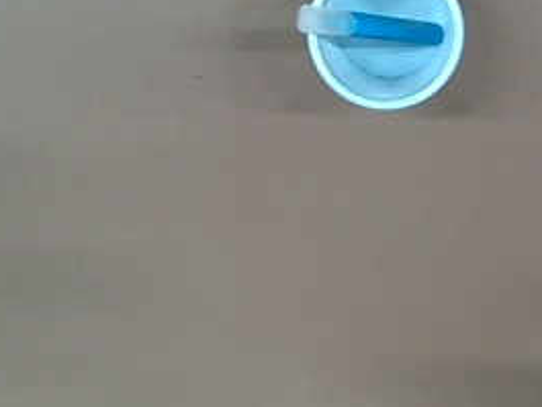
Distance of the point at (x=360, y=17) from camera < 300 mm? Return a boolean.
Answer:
false
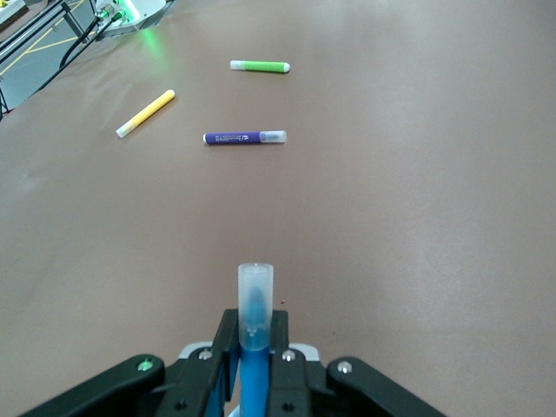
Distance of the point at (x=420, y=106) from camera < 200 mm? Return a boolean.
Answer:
false
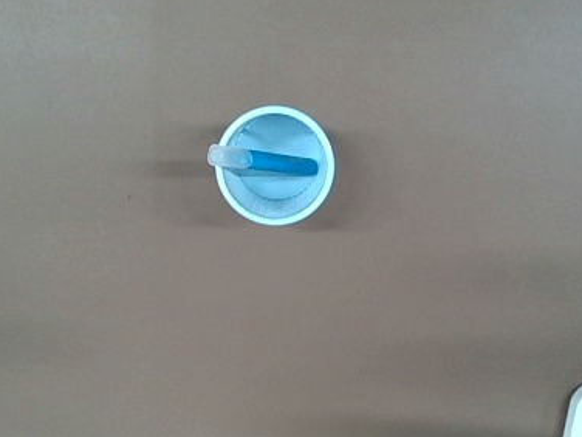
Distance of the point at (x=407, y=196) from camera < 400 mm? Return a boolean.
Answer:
false
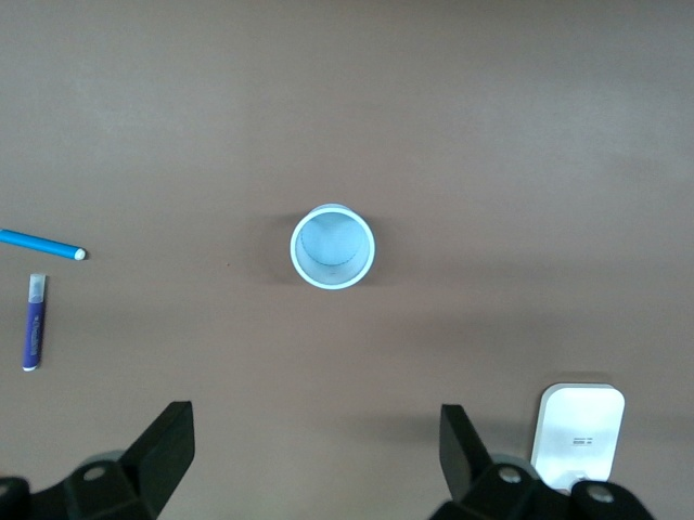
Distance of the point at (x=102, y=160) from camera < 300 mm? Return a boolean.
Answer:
false
